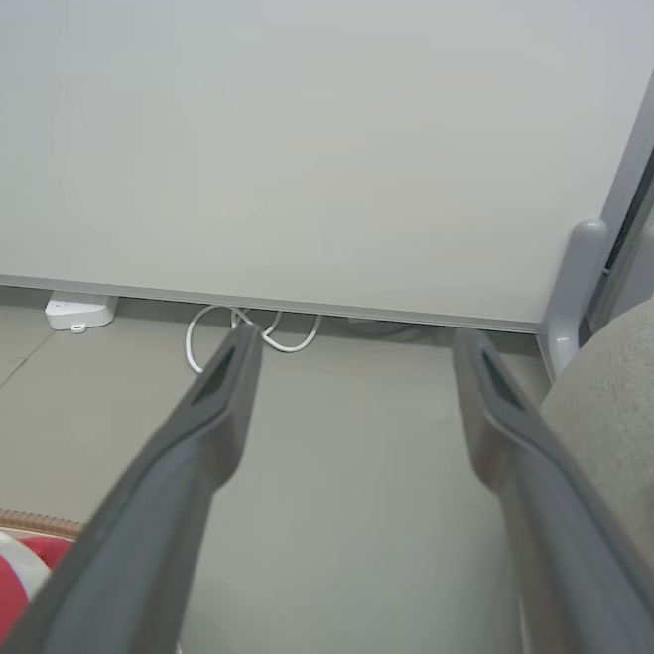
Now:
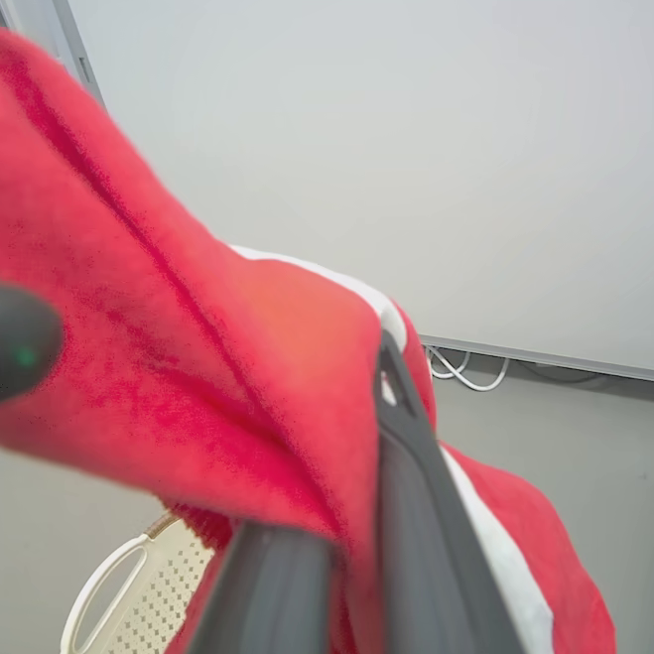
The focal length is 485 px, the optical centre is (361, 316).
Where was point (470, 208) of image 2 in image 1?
[248, 141]
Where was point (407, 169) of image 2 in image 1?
[169, 91]
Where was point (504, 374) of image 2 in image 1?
[315, 333]
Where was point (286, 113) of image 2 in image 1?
[8, 16]
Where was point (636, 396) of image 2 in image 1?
[444, 344]
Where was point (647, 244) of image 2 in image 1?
[433, 180]
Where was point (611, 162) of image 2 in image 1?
[388, 85]
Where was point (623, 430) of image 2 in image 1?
[430, 378]
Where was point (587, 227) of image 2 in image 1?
[372, 162]
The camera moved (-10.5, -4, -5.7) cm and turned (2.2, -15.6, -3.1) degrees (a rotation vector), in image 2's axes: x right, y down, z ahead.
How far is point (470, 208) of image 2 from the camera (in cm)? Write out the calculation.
In image 1: (248, 141)
Lens distortion: small
Corrected for the turn = (248, 141) rotated by (-2.2, 15.6, 3.1) degrees = (391, 163)
Shift in x = 391 - 470 = -79 px
Pixels from centre = 391 - 361 = 30 px
Depth = (focal length * move right - pixels from centre * move ahead) / shift = (485 * (-10.5) - 30 * (-5.7)) / (-79) = (-5092.5 - (-171)) / (-79) = -4921.5 / (-79) = 62.3 cm
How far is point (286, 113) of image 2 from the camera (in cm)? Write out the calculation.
In image 1: (8, 16)
Lens distortion: too large to triangulate
Depth by eye ~ 62.8 cm
